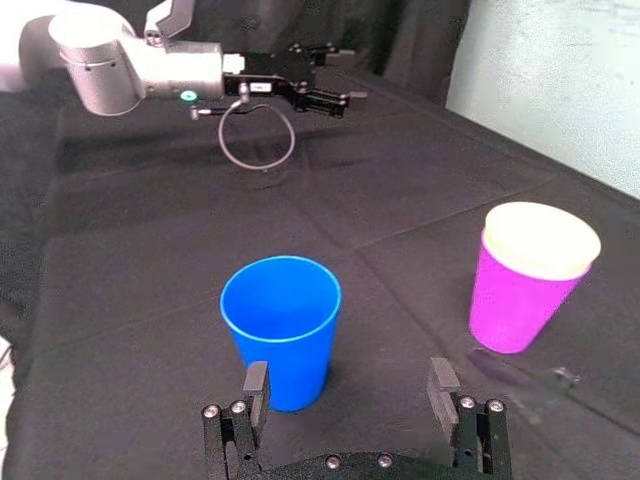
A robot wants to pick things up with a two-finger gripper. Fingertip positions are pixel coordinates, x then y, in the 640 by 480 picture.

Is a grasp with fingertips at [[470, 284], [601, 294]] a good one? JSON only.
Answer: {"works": true}

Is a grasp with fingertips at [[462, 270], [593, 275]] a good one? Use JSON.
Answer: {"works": true}

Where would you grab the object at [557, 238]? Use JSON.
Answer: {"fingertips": [[461, 244], [597, 294]]}

